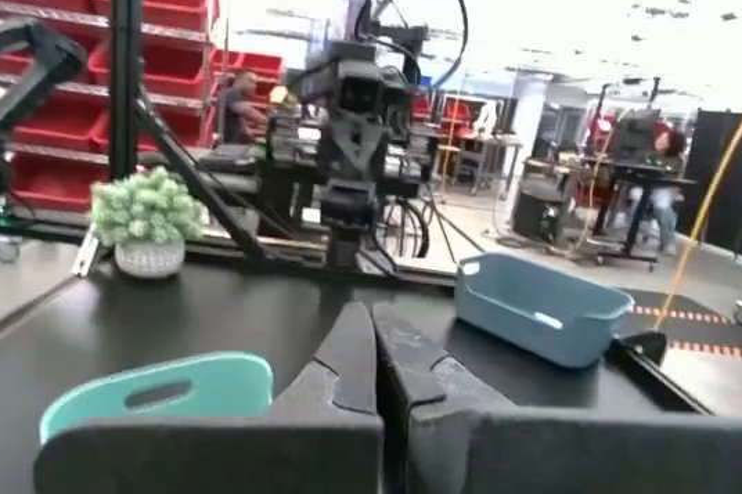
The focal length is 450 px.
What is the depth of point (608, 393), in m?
0.51
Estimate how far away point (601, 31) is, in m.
4.32
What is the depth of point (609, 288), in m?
0.61
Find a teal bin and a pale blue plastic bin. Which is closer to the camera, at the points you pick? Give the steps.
Teal bin: at (224, 378), depth ≈ 33.6 cm
Pale blue plastic bin: at (557, 302), depth ≈ 66.4 cm
Comparison: 33.6 < 66.4
Closer: teal bin
